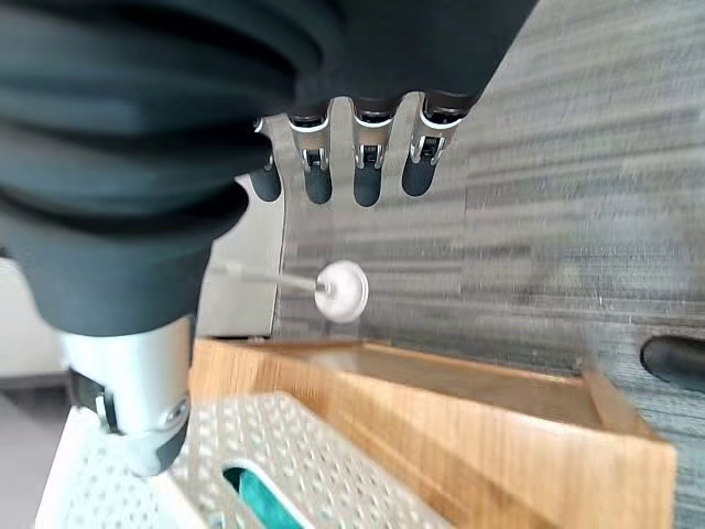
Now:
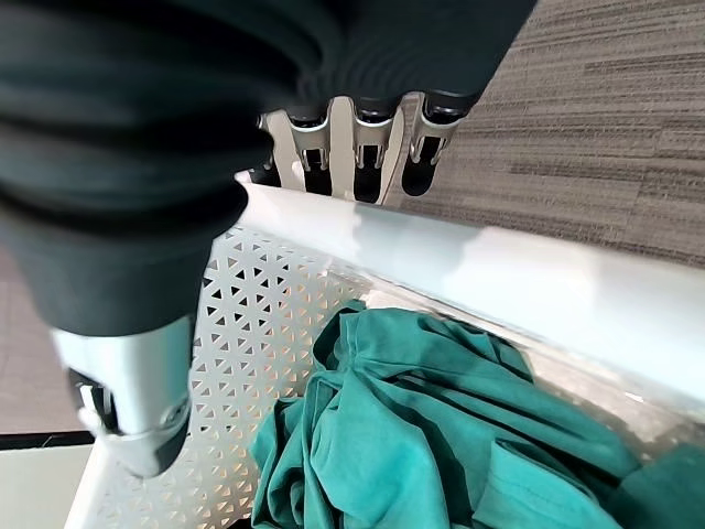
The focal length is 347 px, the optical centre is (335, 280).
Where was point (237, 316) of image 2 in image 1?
hidden
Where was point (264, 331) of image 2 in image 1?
hidden
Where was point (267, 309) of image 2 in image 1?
hidden
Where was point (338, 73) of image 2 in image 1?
on the gripper
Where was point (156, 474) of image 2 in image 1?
on the gripper
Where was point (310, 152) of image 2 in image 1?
on the gripper
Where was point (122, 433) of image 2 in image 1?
on the gripper
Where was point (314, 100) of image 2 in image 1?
on the gripper
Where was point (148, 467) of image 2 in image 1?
on the gripper
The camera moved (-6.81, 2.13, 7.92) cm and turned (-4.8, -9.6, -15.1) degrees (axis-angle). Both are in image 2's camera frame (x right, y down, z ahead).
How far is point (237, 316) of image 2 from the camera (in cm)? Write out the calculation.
Match in image 1: hidden, so can't triangulate
Depth: about 21.0 cm
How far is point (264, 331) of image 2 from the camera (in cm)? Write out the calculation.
Match in image 1: hidden, so can't triangulate
Depth: about 22.3 cm
